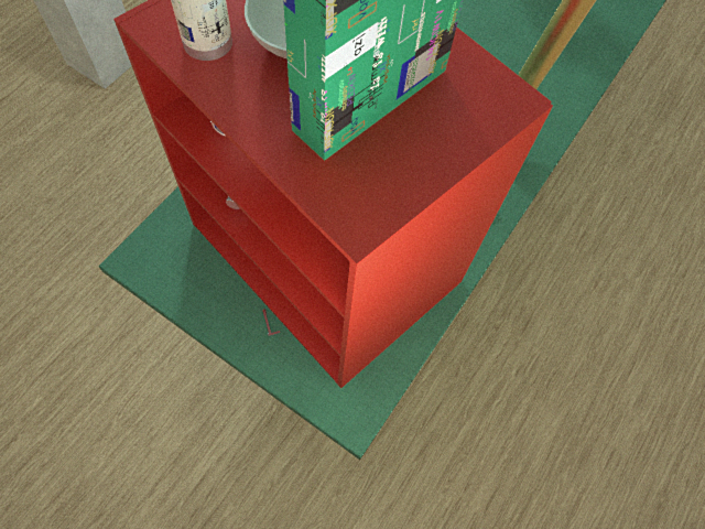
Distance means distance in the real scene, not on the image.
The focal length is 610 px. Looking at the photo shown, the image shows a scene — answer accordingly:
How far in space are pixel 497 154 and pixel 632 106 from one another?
184.0cm

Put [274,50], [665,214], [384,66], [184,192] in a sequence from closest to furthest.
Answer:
[384,66] < [274,50] < [184,192] < [665,214]

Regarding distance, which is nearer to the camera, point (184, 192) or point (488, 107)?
point (488, 107)

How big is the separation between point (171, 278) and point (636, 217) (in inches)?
62.16

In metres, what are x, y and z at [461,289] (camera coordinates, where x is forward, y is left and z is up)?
(1.150, -0.205, -0.047)

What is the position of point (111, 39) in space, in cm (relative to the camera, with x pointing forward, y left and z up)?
(205.0, 81.0, 75.8)

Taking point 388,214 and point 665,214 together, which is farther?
point 665,214

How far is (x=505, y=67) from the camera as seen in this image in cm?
72.3

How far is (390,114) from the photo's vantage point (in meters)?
0.685

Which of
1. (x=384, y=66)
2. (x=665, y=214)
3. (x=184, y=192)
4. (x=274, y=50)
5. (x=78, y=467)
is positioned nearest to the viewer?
(x=384, y=66)

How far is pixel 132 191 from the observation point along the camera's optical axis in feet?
6.509

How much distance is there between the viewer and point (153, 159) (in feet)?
6.695

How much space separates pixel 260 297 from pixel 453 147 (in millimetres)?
557

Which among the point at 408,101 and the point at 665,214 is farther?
the point at 665,214

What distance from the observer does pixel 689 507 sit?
5.403 feet

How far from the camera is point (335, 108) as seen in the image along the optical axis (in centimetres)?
59.1

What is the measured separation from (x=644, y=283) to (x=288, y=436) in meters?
1.205

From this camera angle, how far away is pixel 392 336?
41.40 inches

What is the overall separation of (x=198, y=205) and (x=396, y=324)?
1.422 feet

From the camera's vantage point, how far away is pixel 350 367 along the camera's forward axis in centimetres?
98.0

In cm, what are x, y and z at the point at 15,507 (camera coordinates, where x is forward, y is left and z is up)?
(156.7, 86.5, -62.5)

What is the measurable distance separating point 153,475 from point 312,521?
1.436 ft

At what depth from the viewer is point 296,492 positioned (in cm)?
161.6
